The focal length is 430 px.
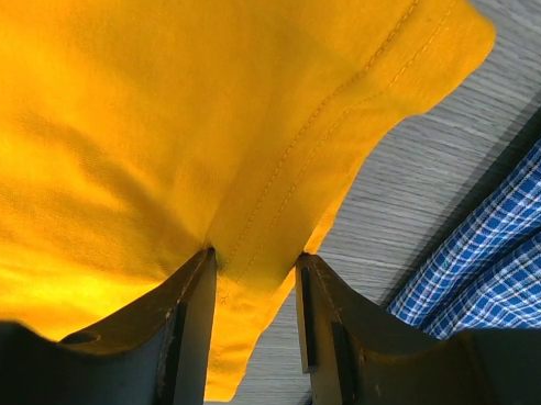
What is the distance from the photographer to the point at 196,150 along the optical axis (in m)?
0.129

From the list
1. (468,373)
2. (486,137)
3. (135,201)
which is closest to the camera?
(468,373)

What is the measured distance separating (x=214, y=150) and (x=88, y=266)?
0.190 feet

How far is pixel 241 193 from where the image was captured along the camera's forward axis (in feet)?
0.456

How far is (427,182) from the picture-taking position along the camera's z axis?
0.541ft

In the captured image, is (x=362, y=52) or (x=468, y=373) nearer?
(x=468, y=373)

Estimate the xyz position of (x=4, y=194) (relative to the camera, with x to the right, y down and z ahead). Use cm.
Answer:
(-7.7, -0.2, 12.4)

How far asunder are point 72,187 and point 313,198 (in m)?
0.074

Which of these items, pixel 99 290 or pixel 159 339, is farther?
pixel 99 290

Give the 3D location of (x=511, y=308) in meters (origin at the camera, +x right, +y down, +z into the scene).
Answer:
(0.096, 0.043, 0.171)

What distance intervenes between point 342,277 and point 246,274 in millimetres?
57

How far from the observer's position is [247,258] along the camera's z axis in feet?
0.490

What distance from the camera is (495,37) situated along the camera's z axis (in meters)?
0.130

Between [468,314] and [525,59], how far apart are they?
0.098 m

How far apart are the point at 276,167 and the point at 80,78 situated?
0.060m

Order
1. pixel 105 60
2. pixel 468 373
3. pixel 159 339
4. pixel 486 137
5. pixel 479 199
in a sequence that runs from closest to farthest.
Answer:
pixel 468 373 → pixel 159 339 → pixel 105 60 → pixel 486 137 → pixel 479 199

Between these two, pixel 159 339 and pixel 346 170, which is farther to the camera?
pixel 346 170

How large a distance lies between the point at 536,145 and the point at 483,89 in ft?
0.093

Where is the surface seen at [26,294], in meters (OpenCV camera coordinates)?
(-0.086, 0.032, 0.149)

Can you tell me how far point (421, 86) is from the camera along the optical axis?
12.5cm

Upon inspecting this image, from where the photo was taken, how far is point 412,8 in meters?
0.113

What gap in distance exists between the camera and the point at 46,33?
102 millimetres

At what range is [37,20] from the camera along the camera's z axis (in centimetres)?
10.0
